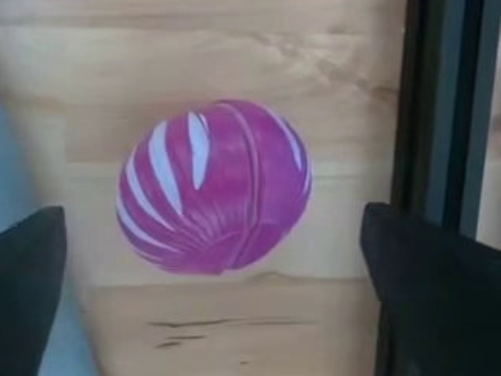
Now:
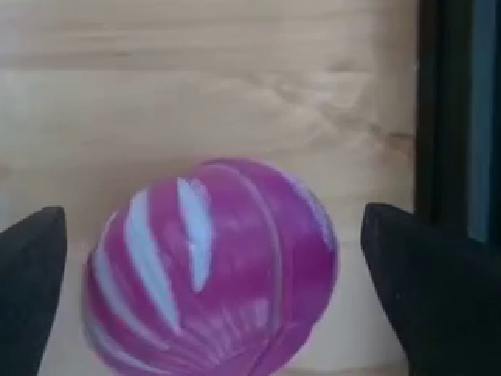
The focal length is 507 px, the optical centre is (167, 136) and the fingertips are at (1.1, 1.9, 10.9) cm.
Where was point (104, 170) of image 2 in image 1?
[137, 106]
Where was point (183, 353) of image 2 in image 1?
[186, 235]
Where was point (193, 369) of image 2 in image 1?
[193, 247]
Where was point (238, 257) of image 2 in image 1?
[227, 168]
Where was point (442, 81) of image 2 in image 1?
[423, 45]
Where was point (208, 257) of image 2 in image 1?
[205, 167]
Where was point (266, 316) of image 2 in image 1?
[246, 211]
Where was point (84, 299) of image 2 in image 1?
[118, 196]
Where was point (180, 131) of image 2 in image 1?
[199, 78]
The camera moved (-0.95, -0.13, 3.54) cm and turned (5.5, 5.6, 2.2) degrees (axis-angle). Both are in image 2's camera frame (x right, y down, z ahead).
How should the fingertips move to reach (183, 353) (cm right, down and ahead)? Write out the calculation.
Same point in image 1: (186, 235)
Lens distortion: small
Without the rotation = (186, 235) rotated by (-5.5, -5.6, -2.2) degrees = (141, 287)
Shift in y = 287 - 353 = -66 px
Pixels from centre = 287 - 136 = 151 px
Depth = (focal length · move down - pixels from centre · move ahead) / shift = (507 · (-0.13) - 151 · 3.54) / (-66) = (-65.91 - 534.54) / (-66) = -600.45 / (-66) = 9.1 cm
Right of the camera = (x - centre x) · depth / focal length = (183 - 167) · 9.1 / 507 = 0.3 cm
Down from the camera = (y - centre y) · depth / focal length = (353 - 136) · 9.1 / 507 = 3.9 cm
From the fingertips = (right, down, depth) - fingertips = (0.3, 3.9, 9.1) - (1.1, 1.9, 10.9) = (-0.8, 2.0, -1.8) cm
Would the fingertips close on that exact spot? maybe
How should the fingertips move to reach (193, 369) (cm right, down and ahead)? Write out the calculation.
Same point in image 1: (193, 247)
Lens distortion: small
Without the rotation = (193, 247) rotated by (-5.5, -5.6, -2.2) degrees = (149, 299)
Shift in y = 299 - 369 = -70 px
Pixels from centre = 299 - 136 = 163 px
Depth = (focal length · move down - pixels from centre · move ahead) / shift = (507 · (-0.13) - 163 · 3.54) / (-70) = (-65.91 - 577.02) / (-70) = -642.93 / (-70) = 9.2 cm
Right of the camera = (x - centre x) · depth / focal length = (193 - 167) · 9.2 / 507 = 0.5 cm
Down from the camera = (y - centre y) · depth / focal length = (369 - 136) · 9.2 / 507 = 4.2 cm
From the fingertips = (right, down, depth) - fingertips = (0.5, 4.2, 9.2) - (1.1, 1.9, 10.9) = (-0.6, 2.3, -1.7) cm
Would the fingertips close on that exact spot? maybe
